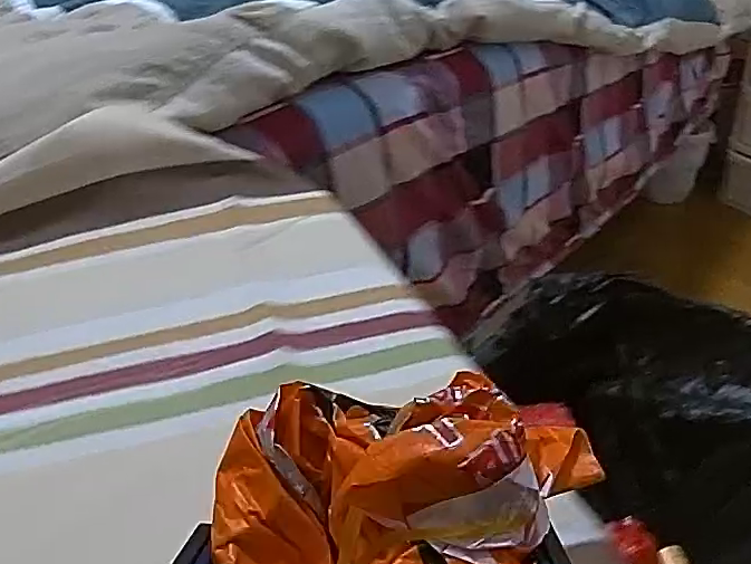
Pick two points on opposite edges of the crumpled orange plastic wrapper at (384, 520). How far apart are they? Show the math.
True span ≈ 5.0 cm
Opposite edges: (213, 534), (544, 508)
Span in pixels = sqrt((544 - 213)^2 + (534 - 508)^2) = 332 px
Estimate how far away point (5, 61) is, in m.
0.493
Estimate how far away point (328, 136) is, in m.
0.540
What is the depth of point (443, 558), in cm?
9.2
